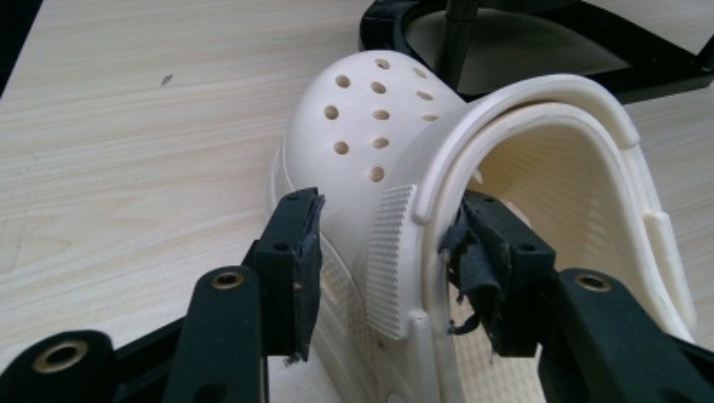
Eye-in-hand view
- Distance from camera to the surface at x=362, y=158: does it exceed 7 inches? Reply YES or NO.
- NO
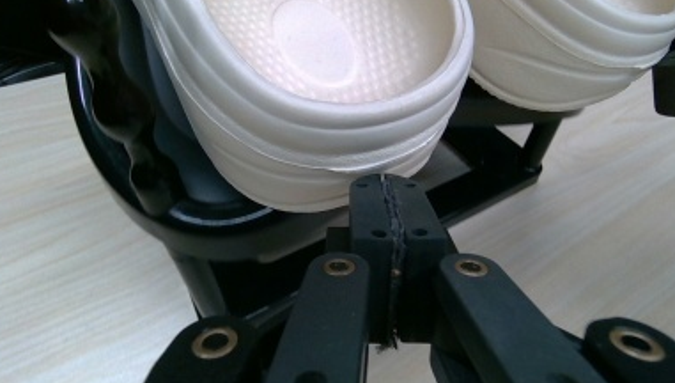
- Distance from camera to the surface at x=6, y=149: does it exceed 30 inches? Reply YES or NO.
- NO
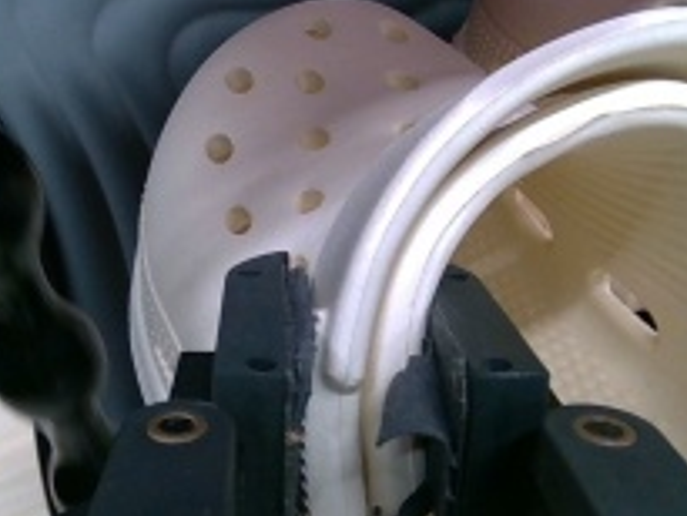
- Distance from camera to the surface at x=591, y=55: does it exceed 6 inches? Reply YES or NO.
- NO
